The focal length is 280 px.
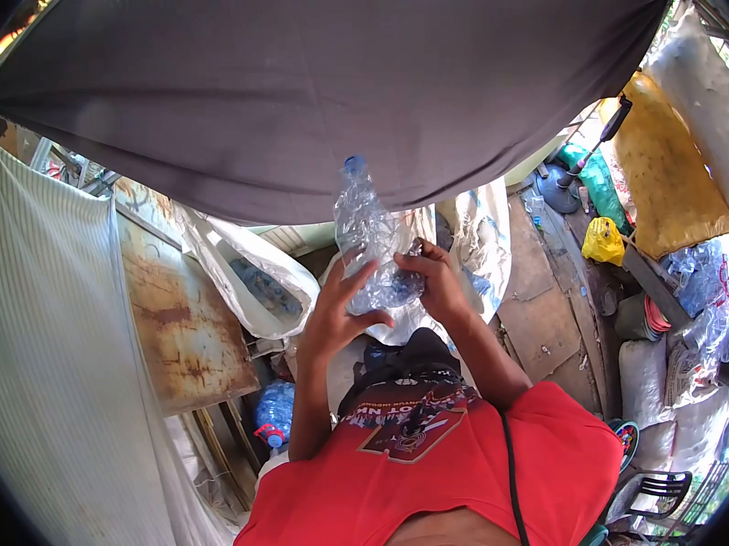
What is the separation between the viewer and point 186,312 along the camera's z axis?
89.9 cm

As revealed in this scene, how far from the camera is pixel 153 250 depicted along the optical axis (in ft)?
2.549

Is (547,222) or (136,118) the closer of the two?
(136,118)

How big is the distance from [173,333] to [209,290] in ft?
1.362

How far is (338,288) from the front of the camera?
356mm

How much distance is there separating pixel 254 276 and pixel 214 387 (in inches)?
21.86

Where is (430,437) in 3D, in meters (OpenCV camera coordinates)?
(0.073, 0.190, 0.274)

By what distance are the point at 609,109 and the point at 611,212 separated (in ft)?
2.606

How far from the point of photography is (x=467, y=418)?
0.919 ft

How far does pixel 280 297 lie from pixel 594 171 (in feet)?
7.258

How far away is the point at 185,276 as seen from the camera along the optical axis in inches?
38.19

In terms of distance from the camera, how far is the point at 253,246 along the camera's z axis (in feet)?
3.039

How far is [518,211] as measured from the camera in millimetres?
1546

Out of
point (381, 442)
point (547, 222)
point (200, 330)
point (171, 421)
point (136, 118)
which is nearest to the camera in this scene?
point (381, 442)

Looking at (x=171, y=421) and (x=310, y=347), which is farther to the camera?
(x=171, y=421)

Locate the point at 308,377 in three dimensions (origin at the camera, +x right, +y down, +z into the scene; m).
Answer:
(-0.079, 0.148, 0.369)

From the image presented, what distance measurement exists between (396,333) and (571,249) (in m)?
1.345

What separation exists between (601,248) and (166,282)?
93.29 inches

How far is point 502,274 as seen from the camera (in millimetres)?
1265

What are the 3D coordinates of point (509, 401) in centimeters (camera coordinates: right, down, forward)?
(23.4, 21.4, 37.9)

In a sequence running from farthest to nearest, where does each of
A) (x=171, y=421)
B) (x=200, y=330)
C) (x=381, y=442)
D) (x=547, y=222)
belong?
1. (x=547, y=222)
2. (x=200, y=330)
3. (x=171, y=421)
4. (x=381, y=442)

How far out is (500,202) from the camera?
3.341ft
